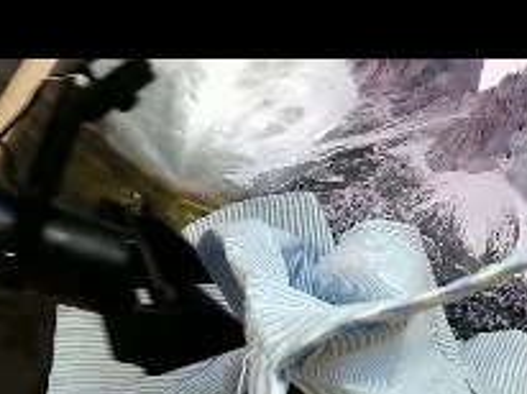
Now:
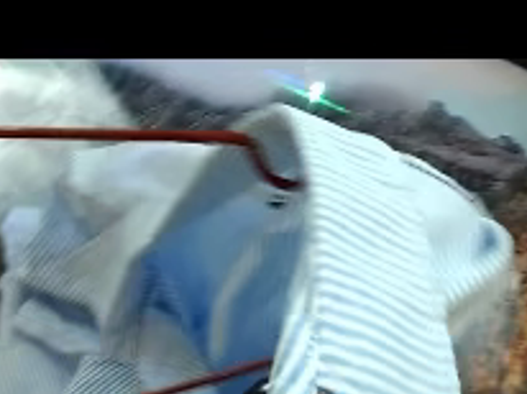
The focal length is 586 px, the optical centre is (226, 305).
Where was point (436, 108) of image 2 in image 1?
out of view
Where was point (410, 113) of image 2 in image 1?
out of view
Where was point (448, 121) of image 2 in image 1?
out of view
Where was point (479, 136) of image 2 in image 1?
out of view
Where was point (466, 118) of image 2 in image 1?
out of view
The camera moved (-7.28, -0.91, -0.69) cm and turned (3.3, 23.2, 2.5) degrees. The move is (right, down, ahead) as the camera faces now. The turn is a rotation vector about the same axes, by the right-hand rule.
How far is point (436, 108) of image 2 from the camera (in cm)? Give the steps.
Same point in image 1: out of view, so can't triangulate
Depth ≈ 63.3 cm
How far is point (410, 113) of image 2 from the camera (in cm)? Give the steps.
Same point in image 1: out of view, so can't triangulate
Depth ≈ 62.8 cm
